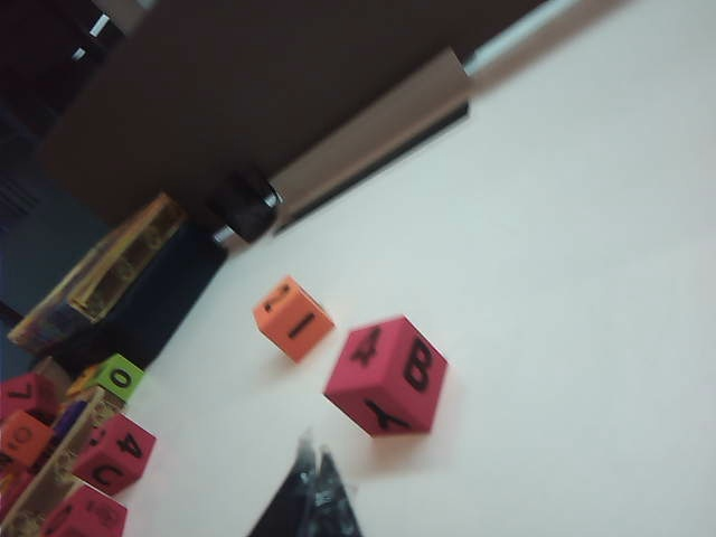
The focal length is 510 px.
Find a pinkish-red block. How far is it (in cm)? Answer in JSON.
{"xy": [388, 374], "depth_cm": 29.4}
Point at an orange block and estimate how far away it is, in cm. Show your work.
Location: (289, 318)
Opposite edges: (268, 295), (315, 343)
Span in pixels = sqrt((315 - 268)**2 + (343 - 295)**2) = 67 px
Real span ~ 6.5 cm
Depth = focal length * real span / span in pixels = 510 * 6.5 / 67 = 49.5 cm
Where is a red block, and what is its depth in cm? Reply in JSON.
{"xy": [87, 514], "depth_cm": 45.0}
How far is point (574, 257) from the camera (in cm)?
32.8
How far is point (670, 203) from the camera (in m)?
0.305
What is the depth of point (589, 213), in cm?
34.9
